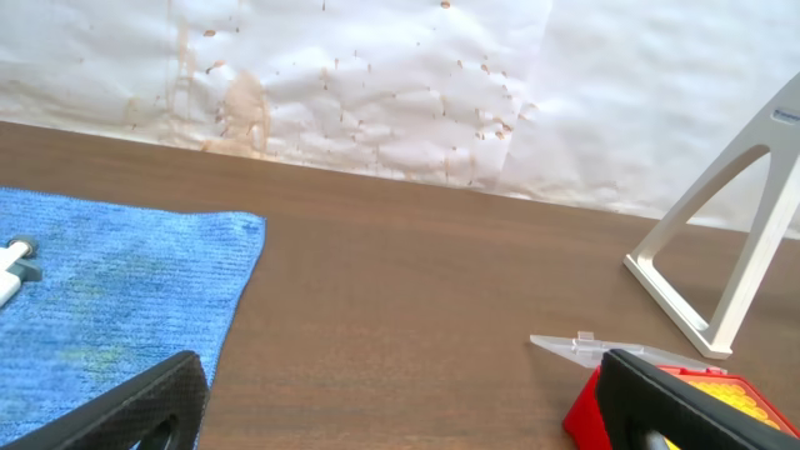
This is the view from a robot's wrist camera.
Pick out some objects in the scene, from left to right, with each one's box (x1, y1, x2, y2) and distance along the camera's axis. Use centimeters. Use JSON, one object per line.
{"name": "blue towel", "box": [0, 188, 266, 445], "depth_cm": 32.0}
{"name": "clear plastic lid", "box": [530, 331, 726, 374], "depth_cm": 36.7}
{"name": "red and yellow box", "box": [562, 366, 800, 450], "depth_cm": 27.4}
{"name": "white plastic stand", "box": [624, 75, 800, 359], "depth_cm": 37.5}

